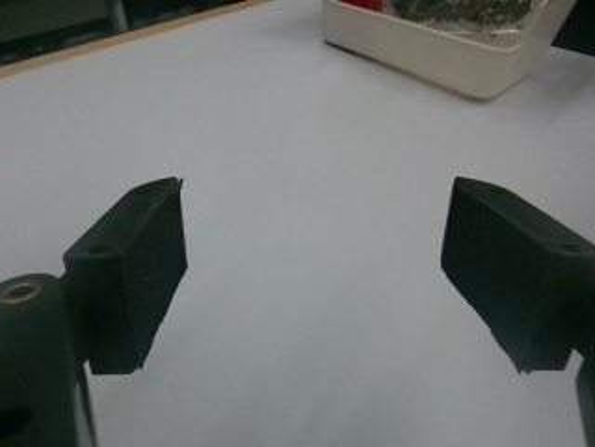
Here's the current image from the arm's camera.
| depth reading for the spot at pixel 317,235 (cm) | 24.2 |
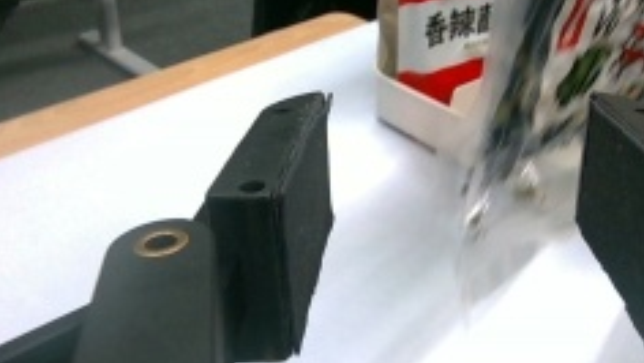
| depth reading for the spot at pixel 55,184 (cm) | 44.1 |
